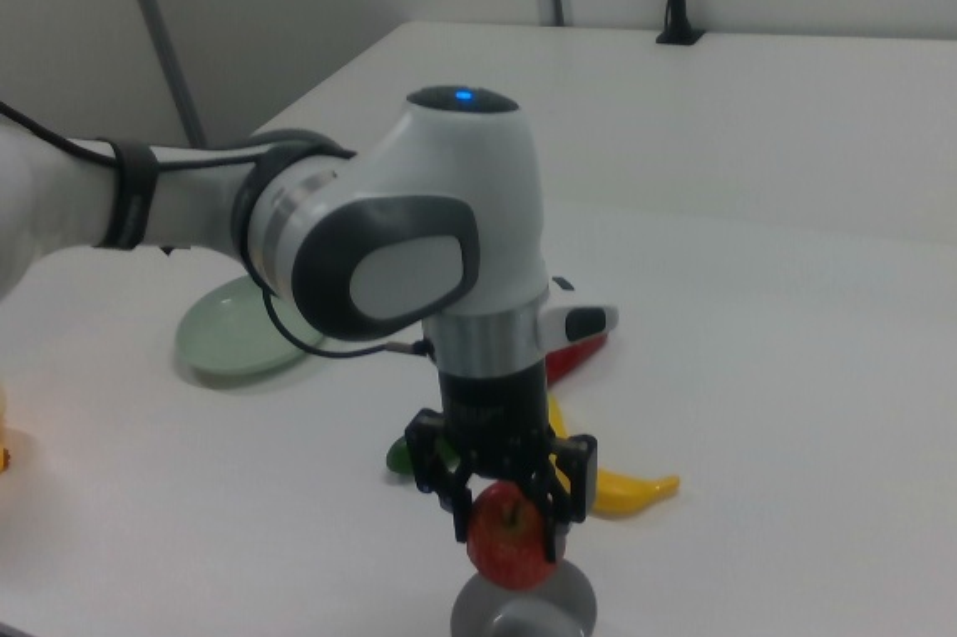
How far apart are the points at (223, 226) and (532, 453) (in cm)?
25.9
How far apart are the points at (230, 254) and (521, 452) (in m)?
0.24
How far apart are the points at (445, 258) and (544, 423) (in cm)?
17.7
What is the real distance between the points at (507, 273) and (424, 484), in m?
0.21
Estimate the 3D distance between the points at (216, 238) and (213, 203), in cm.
2.4
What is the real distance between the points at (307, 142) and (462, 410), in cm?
20.3
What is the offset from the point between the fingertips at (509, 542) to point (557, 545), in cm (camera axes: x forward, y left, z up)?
-2.6, -3.6, 0.5
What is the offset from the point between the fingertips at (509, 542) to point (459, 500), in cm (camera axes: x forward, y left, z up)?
-1.0, 3.7, 3.4
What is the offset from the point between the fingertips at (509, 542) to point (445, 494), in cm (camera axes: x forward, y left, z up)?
-1.6, 4.7, 4.1
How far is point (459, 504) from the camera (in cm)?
76.0
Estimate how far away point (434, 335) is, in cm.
65.5
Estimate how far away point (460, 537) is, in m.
0.77
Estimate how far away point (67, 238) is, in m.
0.57
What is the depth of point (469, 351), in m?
0.65
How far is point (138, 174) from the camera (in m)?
0.59
